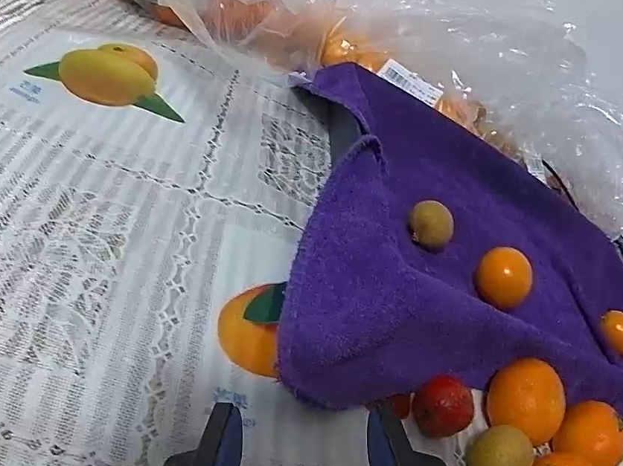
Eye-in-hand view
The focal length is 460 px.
Q: If the orange located at 525,396 were pushed straight toward the small yellow-green fruit located at 429,222, which way would it move from the camera's view, left or right?
A: left
Q: If the camera pans right, does the small yellow-green fruit located at 429,222 leave the frame earlier or later than whatever is at the centre right now?
A: later
Q: To crop this photo so the dull yellow fruit located at 103,77 is cut out but the orange located at 525,396 stays in, which side should be trimmed: right or left?
A: left
